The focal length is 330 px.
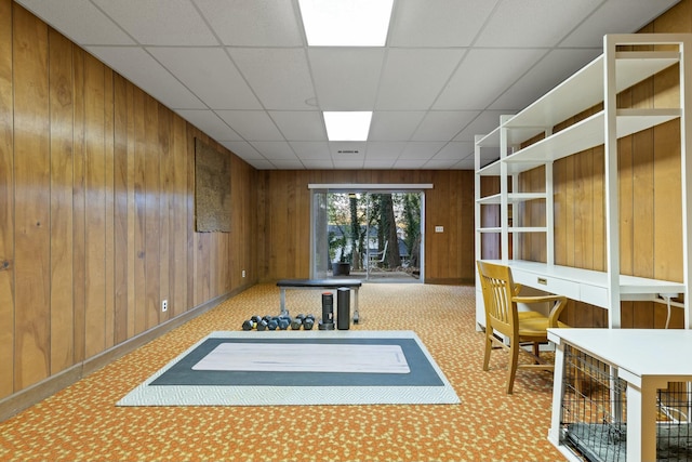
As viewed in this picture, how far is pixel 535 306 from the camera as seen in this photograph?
3080mm

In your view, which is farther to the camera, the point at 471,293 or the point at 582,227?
the point at 471,293

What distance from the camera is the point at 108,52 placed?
246 centimetres

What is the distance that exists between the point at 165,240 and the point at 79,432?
2100 mm

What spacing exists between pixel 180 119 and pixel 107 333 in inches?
95.4

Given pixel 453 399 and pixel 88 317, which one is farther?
pixel 88 317

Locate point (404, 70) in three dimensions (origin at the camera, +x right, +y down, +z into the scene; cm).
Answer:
(48, -131, 272)

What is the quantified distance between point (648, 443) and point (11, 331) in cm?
302

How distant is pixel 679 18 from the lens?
1949mm

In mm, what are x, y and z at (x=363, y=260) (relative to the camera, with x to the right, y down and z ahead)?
(421, 689, 7828)

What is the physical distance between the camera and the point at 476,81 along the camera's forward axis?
115 inches

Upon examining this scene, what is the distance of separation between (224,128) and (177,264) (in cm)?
180

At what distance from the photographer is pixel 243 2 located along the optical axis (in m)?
1.92

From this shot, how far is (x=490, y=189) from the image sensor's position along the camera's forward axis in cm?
704

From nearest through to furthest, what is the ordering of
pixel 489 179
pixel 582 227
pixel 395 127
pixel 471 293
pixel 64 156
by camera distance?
pixel 64 156 → pixel 582 227 → pixel 395 127 → pixel 471 293 → pixel 489 179

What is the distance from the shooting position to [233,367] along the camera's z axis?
260cm

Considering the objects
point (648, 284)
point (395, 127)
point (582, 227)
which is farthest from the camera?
point (395, 127)

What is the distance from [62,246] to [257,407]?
1.71m

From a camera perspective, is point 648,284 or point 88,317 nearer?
point 648,284

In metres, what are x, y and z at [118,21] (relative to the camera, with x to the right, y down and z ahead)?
(-1.43, -1.32, 2.08)

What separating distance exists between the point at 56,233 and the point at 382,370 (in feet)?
8.08

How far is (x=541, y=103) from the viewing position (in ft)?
8.47

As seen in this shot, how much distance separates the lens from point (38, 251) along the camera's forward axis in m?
2.07
